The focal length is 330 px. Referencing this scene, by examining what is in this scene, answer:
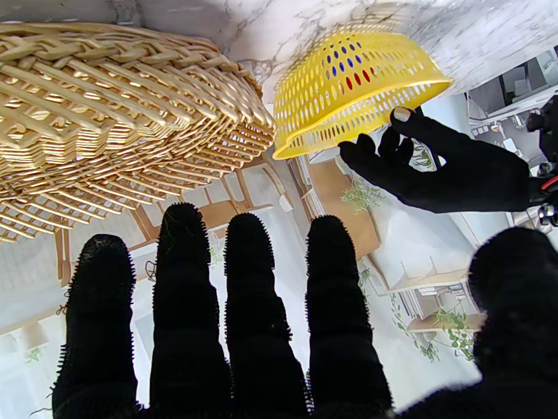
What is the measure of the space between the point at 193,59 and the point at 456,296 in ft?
4.292

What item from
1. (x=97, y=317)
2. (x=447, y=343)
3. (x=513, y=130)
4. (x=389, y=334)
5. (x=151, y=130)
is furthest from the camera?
(x=513, y=130)

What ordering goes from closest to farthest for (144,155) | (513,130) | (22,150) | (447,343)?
(22,150), (144,155), (447,343), (513,130)

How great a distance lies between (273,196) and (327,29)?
0.638 m

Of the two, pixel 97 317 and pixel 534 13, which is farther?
pixel 534 13

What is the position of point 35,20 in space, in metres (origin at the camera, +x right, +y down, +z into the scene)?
(-0.120, -0.093, 0.156)

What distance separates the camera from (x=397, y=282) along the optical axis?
1.108 m

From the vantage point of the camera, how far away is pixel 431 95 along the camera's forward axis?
0.357 metres

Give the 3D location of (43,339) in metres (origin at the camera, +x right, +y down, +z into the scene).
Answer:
(-0.399, 0.220, 0.534)

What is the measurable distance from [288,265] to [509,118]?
2.389 meters

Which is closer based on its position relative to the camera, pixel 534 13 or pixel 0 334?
pixel 534 13

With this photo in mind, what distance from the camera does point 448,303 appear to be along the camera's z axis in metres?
1.200

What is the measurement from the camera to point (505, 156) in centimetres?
29.4

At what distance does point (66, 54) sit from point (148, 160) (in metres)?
0.199

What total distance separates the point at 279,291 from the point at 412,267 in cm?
58.3

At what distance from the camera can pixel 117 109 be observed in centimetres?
14.5

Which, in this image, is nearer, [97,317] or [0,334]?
[97,317]

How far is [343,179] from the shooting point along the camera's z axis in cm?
115.0

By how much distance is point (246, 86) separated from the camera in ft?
0.705

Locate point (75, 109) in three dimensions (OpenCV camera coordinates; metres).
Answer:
(-0.087, -0.043, 0.137)

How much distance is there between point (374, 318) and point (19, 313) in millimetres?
883

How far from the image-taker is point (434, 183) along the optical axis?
0.314m

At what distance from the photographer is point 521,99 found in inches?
96.77
